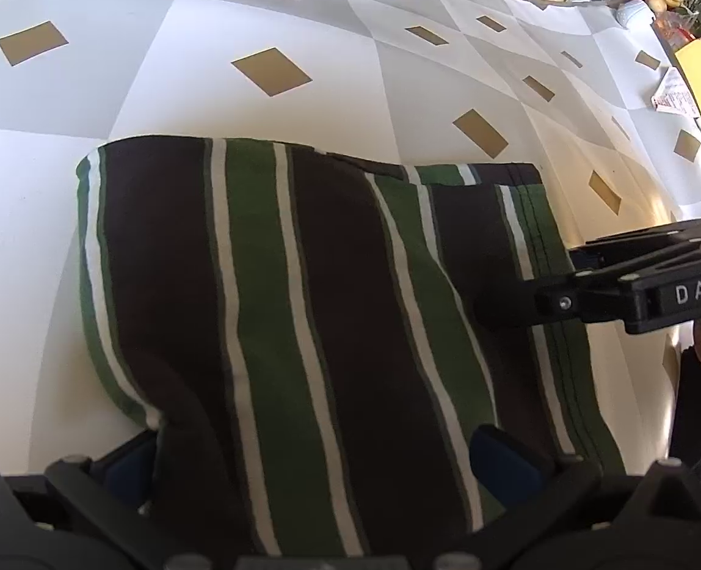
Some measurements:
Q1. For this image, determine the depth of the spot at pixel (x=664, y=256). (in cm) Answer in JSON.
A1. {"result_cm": 15}

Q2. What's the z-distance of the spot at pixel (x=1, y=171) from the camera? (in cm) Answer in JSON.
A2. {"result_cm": 17}

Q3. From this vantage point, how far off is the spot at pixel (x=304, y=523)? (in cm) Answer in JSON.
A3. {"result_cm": 14}

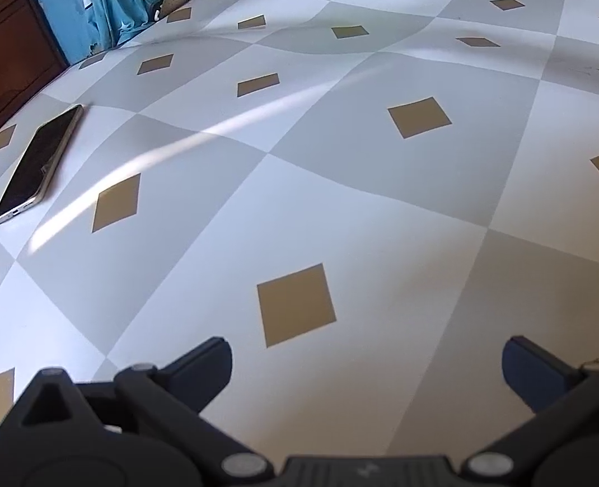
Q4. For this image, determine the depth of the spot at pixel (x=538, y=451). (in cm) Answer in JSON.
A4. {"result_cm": 6}

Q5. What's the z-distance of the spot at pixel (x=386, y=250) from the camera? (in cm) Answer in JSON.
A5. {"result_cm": 25}

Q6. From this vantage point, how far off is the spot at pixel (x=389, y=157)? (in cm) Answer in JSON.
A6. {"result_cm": 30}

